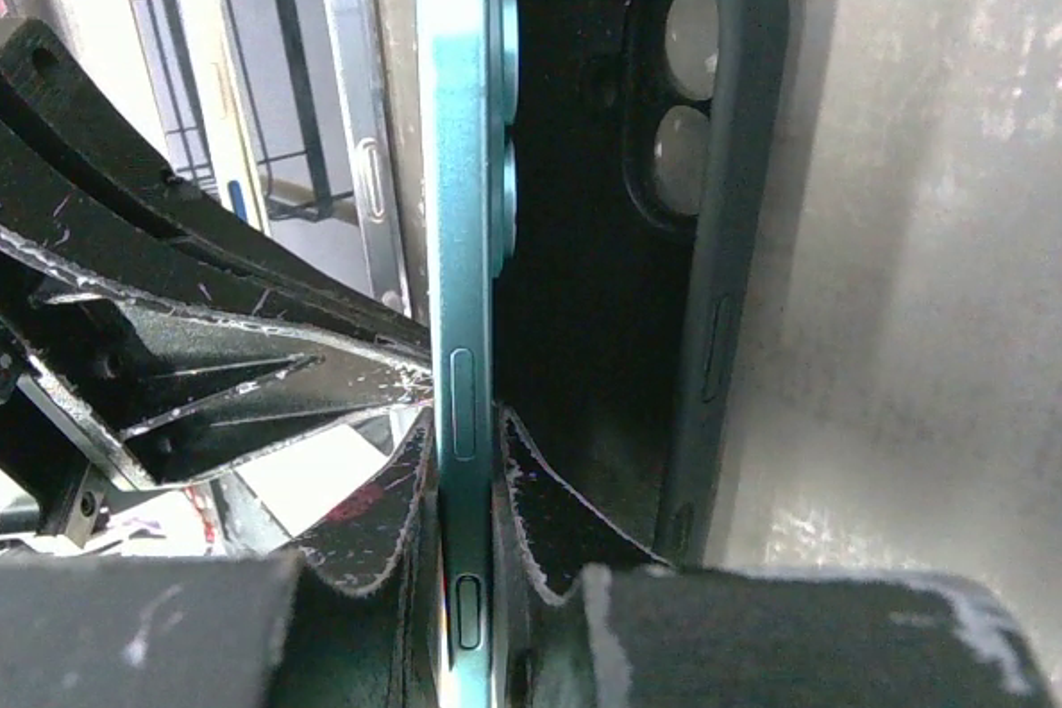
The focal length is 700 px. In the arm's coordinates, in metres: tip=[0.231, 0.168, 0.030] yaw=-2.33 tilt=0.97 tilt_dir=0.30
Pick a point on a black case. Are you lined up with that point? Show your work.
Black case: pixel (619, 297)
Spot straight below the gripper: (516, 402)
Error right in the picture: about 0.026 m
Error up in the picture: about 0.034 m
Picture right, in the arm's axes = (cos(yaw), sin(yaw)) = (cos(-2.33), sin(-2.33)) = (-0.688, -0.725)
Picture up, in the arm's axes = (-sin(yaw), cos(yaw)) = (0.725, -0.688)
Move = error right * picture right + error up * picture up = 0.026 * (-0.688, -0.725) + 0.034 * (0.725, -0.688) = (0.007, -0.042) m
New position = tip + move = (0.231, 0.168) + (0.007, -0.042) = (0.238, 0.126) m
Length of the move = sqrt(0.007^2 + (-0.042)^2) = 0.043 m
Lined up (within 0.02 m)? 0.043 >= 0.02, so no
